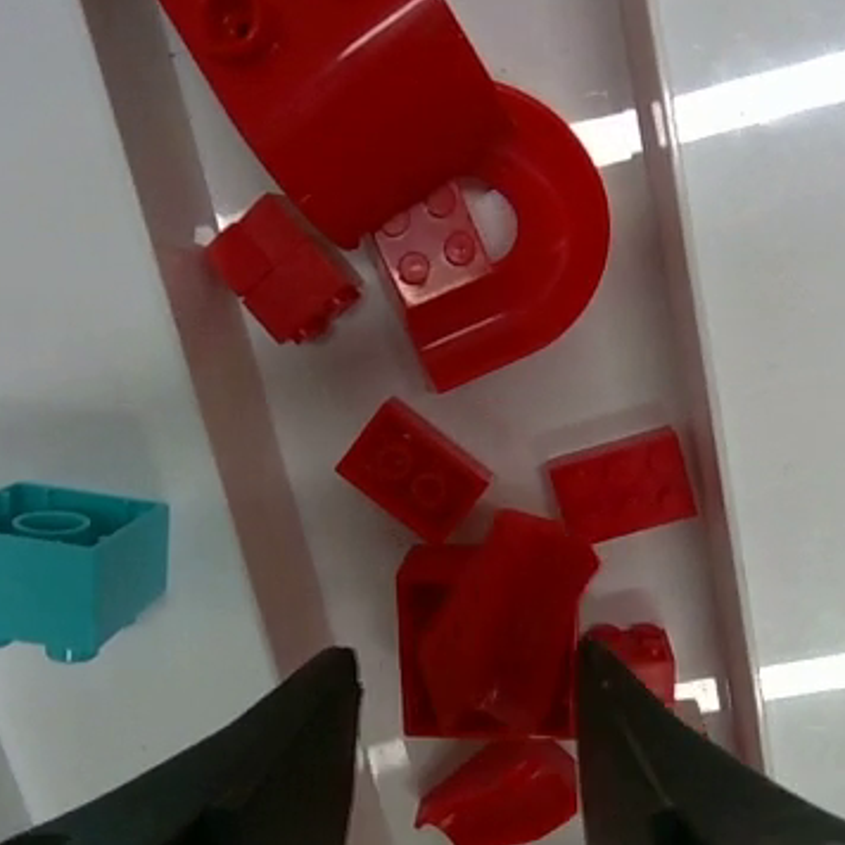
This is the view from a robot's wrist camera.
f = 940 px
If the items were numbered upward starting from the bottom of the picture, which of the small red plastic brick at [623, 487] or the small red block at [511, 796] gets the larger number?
the small red plastic brick

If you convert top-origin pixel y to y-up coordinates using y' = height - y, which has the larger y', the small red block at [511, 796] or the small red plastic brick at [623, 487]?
the small red plastic brick

